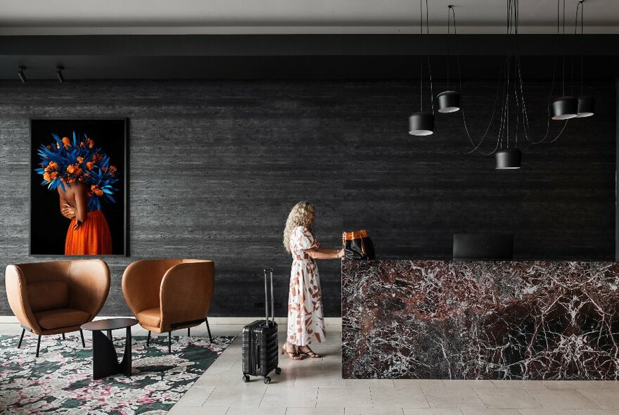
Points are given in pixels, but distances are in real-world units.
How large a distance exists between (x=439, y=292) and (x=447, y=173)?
8.35 ft

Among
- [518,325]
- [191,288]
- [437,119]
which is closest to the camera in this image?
[518,325]

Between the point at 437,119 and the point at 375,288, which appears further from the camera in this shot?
the point at 437,119

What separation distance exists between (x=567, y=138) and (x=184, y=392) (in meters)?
5.67

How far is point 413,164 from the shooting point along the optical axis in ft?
22.0

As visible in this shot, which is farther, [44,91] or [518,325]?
[44,91]

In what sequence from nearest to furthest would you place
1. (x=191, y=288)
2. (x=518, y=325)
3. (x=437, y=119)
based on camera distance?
(x=518, y=325) < (x=191, y=288) < (x=437, y=119)

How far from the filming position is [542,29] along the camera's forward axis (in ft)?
19.6

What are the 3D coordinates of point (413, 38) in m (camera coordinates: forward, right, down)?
(5.81, 1.20, -1.96)

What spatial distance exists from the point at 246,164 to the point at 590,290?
14.0 ft

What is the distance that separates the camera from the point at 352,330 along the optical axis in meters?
4.55

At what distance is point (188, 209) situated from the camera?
6781mm

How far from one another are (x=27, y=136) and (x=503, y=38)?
20.5ft

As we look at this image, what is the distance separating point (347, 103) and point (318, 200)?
4.51 ft

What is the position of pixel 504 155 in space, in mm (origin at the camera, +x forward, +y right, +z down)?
(4949, 1928, -518)

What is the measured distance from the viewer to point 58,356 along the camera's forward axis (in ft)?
17.3

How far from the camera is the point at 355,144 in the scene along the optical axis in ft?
22.1

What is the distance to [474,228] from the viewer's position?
665 cm

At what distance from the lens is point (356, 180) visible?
22.0 ft

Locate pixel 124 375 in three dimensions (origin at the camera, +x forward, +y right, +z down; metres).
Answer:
(4.66, -1.72, 1.56)

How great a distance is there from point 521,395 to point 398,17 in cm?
414

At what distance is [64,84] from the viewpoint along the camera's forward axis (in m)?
6.80

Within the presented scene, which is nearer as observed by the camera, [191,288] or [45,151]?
[191,288]
